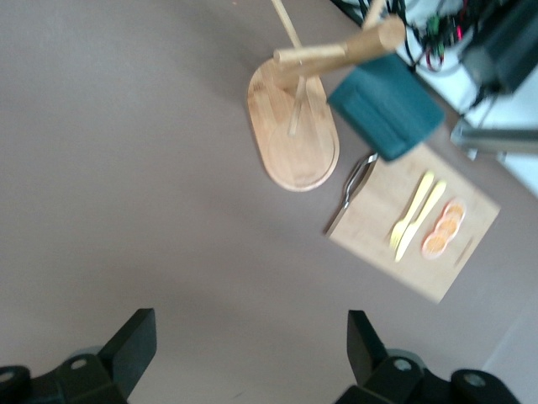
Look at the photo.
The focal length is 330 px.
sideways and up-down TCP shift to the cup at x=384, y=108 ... 114 mm to the right / 139 mm up
